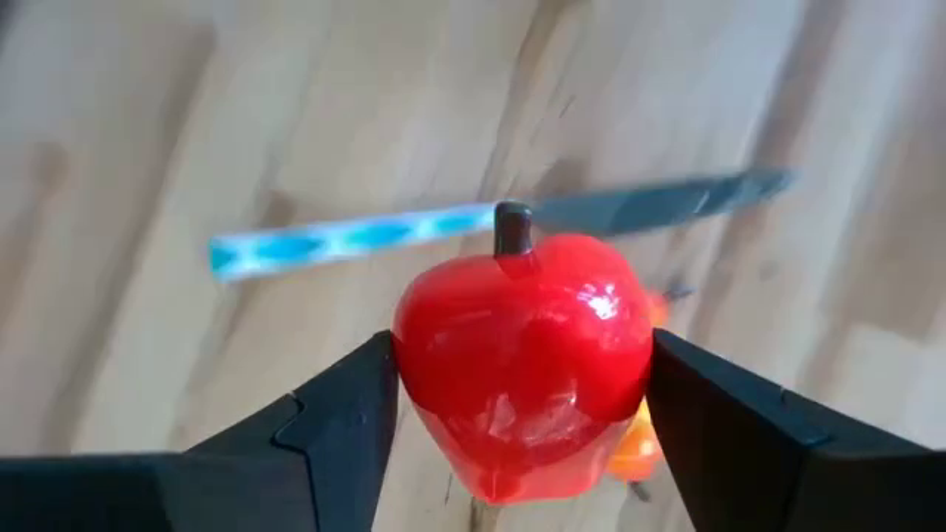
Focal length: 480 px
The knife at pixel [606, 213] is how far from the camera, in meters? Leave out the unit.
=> 0.188
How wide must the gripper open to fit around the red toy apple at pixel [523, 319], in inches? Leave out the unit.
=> 2.0
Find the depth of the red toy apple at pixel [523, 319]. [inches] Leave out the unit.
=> 3.3
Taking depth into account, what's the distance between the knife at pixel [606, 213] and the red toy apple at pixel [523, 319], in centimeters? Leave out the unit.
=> 11.5
